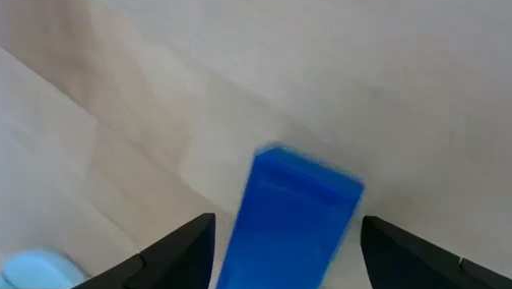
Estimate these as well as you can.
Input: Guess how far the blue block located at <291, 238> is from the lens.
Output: Approx. 4in
